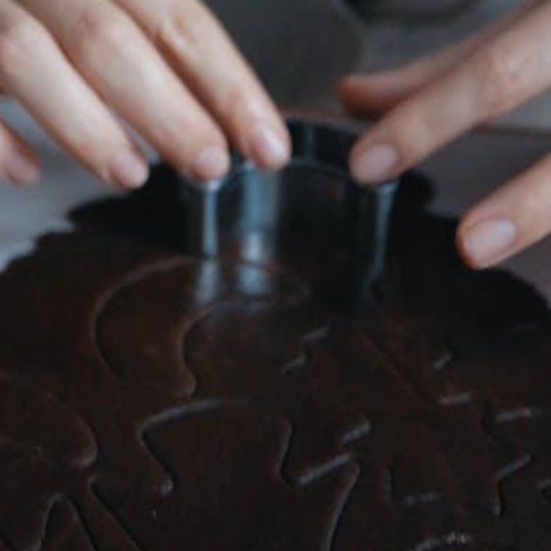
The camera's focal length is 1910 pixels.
depth to point <169, 464>:
18.7 in
the metal cookie cutter vs point <535, 488> farther:
The metal cookie cutter
point <244, 517> z-depth:
18.2 in
depth of point <548, 513>:
18.3 in
d(the metal cookie cutter near <295, 205>, point <169, 464>):
4.4 in
true distance point <548, 513> to point <535, 488>:
0.3 in
